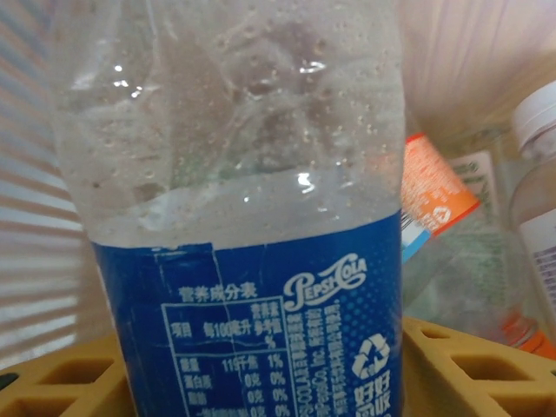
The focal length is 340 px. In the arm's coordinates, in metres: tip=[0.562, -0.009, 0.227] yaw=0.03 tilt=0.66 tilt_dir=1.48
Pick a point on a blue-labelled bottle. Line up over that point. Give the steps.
Blue-labelled bottle: pixel (252, 313)
Spot straight below the gripper: (281, 336)
Offset right in the image ~ -0.008 m
Offset up in the image ~ 0.010 m
Image right, in the arm's axes = (cos(yaw), sin(yaw)) = (cos(0.03), sin(0.03)) = (1.000, 0.030)
Image up, in the arm's axes = (-sin(yaw), cos(yaw)) = (-0.030, 1.000)
Move = offset right * image right + offset up * image up = -0.008 * (1.000, 0.030) + 0.010 * (-0.030, 1.000) = (-0.008, 0.010) m
New position = tip + move = (0.562, -0.009) + (-0.008, 0.010) = (0.554, 0.001) m
Length of the move = sqrt((-0.008)**2 + 0.010**2) = 0.013 m
Already lined up (within 0.02 m)? 0.013 < 0.02, so yes
